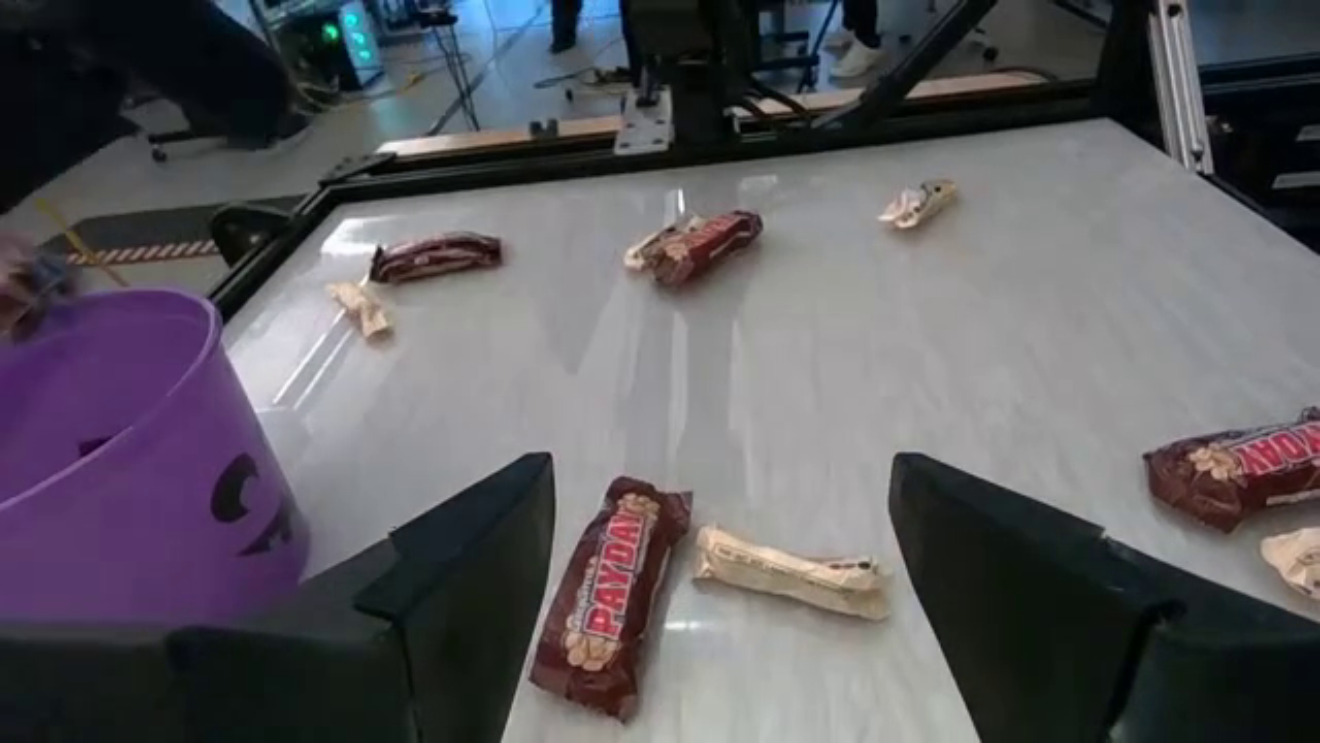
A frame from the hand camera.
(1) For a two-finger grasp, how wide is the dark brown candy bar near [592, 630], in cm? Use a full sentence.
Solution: The estimated width of the dark brown candy bar near [592, 630] is 3.5 cm.
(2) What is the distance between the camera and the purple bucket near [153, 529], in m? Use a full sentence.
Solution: The purple bucket near [153, 529] lies at roughly 0.225 m from the camera.
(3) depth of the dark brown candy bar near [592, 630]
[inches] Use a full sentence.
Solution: The camera is separated from the dark brown candy bar near [592, 630] by 9.3 in.
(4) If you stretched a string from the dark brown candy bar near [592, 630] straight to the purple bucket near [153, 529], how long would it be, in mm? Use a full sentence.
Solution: Taking depth into account, the dark brown candy bar near [592, 630] and the purple bucket near [153, 529] are 154 mm apart.
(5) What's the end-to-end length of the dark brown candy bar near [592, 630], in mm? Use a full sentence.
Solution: Measured along its longest side, the dark brown candy bar near [592, 630] is about 91 mm.
